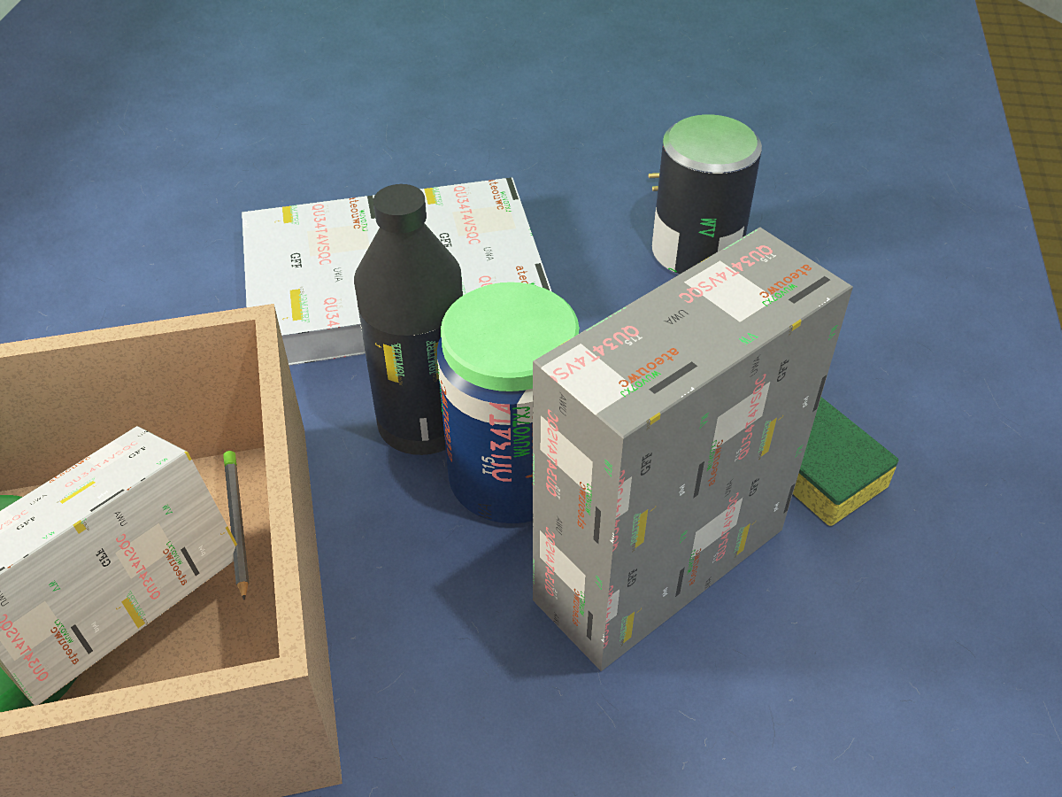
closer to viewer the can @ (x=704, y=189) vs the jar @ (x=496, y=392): jar
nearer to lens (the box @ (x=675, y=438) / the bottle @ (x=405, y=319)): box
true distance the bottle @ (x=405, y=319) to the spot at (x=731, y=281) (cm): 20.4
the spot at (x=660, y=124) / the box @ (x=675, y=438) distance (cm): 58.1
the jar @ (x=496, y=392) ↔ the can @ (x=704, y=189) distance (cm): 28.3
